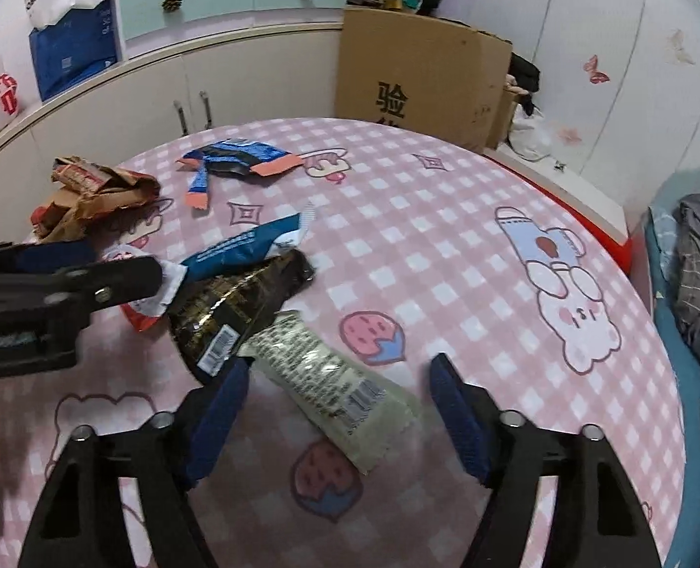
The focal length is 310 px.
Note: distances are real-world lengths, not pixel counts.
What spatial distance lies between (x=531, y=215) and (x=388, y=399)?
0.20 metres

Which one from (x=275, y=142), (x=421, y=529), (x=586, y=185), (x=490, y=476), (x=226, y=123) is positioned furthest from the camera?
(x=586, y=185)

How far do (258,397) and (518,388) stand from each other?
0.393 feet

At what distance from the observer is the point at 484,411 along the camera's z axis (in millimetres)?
79

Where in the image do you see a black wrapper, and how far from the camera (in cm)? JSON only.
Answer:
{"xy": [233, 306], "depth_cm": 12.0}

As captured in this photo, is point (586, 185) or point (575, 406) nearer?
point (575, 406)

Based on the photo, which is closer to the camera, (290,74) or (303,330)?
(303,330)

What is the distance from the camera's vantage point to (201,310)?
11.6 centimetres

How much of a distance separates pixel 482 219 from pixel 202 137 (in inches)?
10.47

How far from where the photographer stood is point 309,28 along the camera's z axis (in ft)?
2.14

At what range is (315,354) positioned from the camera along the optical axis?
0.12 m

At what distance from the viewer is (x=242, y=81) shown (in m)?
0.64

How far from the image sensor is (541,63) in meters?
0.85

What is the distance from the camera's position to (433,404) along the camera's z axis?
0.12 meters

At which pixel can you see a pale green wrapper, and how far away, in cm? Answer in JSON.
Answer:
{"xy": [332, 381], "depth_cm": 11.1}

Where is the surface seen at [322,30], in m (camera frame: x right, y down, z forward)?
(-0.074, -0.767, 0.681)

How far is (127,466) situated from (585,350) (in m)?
0.22

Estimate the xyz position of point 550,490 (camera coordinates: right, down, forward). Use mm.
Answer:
(93, 95, 92)

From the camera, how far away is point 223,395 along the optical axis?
87 mm

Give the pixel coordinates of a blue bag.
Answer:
[75, 45]
